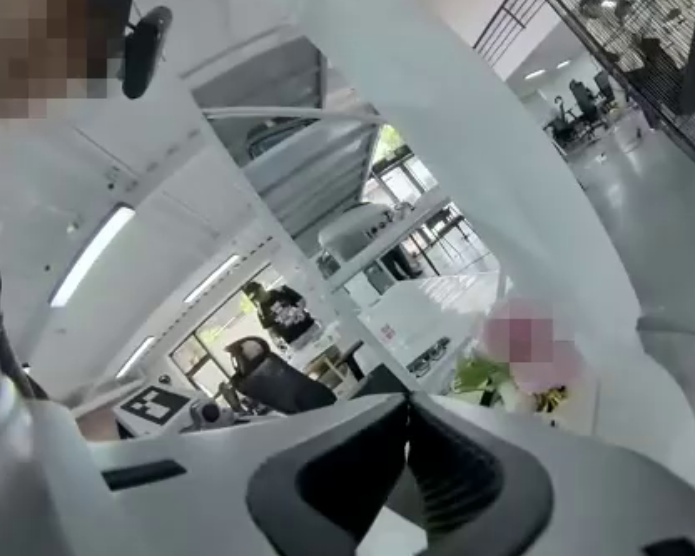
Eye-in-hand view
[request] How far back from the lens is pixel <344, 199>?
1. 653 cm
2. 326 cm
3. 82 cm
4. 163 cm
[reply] 4
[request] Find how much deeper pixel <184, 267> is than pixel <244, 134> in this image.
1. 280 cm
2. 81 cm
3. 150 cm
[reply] 1
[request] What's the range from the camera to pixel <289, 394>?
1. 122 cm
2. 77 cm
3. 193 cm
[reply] 1
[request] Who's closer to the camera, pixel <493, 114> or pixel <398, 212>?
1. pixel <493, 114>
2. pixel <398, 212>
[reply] 1
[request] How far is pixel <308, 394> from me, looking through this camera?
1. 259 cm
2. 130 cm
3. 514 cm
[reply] 2
